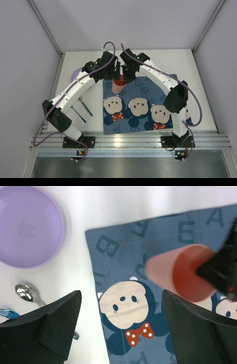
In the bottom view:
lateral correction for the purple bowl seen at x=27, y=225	Left.
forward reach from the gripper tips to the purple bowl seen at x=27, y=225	252 millimetres.
